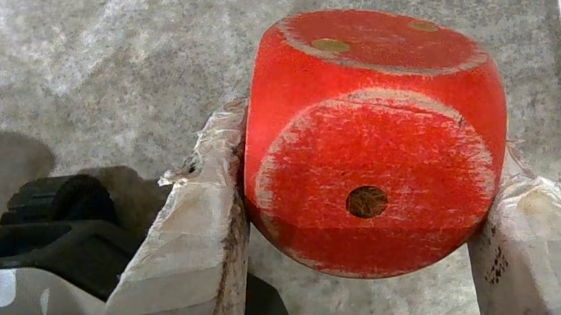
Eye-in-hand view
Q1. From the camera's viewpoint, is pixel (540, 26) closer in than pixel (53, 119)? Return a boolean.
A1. true

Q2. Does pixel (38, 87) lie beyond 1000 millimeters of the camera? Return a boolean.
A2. false

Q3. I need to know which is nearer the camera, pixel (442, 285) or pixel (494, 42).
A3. pixel (494, 42)

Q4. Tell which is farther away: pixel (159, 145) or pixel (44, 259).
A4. pixel (159, 145)

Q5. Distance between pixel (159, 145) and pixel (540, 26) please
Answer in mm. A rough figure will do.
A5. about 460 millimeters

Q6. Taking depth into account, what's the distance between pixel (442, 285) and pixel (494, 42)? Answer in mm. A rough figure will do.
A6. about 304 millimeters

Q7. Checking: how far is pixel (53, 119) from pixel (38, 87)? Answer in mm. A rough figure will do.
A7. about 41 millimeters

